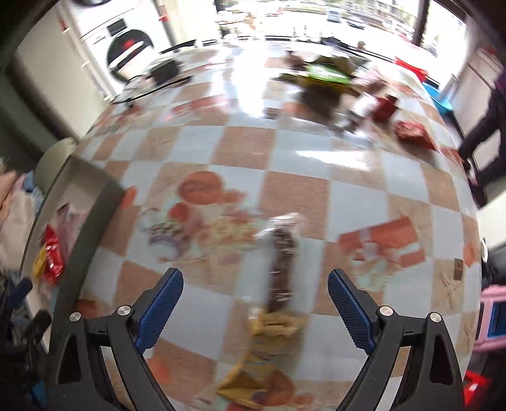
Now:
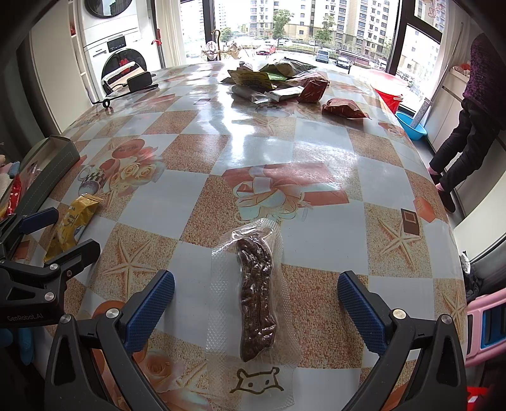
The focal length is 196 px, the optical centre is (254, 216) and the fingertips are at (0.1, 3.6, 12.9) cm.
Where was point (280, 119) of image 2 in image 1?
[367, 153]
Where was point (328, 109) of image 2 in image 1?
[404, 137]
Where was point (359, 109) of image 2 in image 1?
[429, 137]
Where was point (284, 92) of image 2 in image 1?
[361, 109]
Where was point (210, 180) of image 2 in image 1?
[326, 249]
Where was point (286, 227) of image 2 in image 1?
[388, 290]
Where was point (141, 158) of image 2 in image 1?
[231, 209]
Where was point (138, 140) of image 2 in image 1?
[209, 174]
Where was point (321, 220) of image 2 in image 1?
[408, 280]
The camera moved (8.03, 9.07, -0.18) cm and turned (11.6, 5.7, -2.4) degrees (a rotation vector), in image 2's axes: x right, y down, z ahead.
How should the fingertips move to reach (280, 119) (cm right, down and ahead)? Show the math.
In image 1: (367, 153)
Lens distortion: significant, but it mostly cancels in the depth
Without the rotation = (367, 153) rotated by (-11.6, -5.7, 2.4) degrees = (340, 201)
Parallax in y = 201 - 119 = 82 px
Pixels from centre = 201 - 216 = -15 px
Depth = (focal length · move down - pixels from centre · move ahead) / parallax = (196 · 9.07 - (-15) · (-0.18)) / 82 = (1777.72 - 2.7) / 82 = 1775.02 / 82 = 21.6 cm
Right of the camera ≈ 3.2 cm
Down from the camera ≈ -11.7 cm
Offset = (right, down, depth) - fingertips = (3.2, -11.7, 21.6) - (0.1, 3.6, 12.9) = (3.1, -15.3, 8.7) cm
Between the fingers? no
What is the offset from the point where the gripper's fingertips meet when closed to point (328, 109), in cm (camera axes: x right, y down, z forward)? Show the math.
In image 1: (404, 137)
Lens distortion: significant, but it mostly cancels in the depth
Without the rotation = (404, 137) rotated by (-11.6, -5.7, 2.4) degrees = (370, 189)
Parallax in y = 189 - 109 = 80 px
Pixels from centre = 189 - 216 = -27 px
Depth = (focal length · move down - pixels from centre · move ahead) / parallax = (196 · 9.07 - (-27) · (-0.18)) / 80 = (1777.72 - 4.86) / 80 = 1772.86 / 80 = 22.2 cm
Right of the camera ≈ 9.9 cm
Down from the camera ≈ -14.4 cm
Offset = (right, down, depth) - fingertips = (9.9, -14.4, 22.2) - (0.1, 3.6, 12.9) = (9.8, -18.0, 9.3) cm
Between the fingers? no
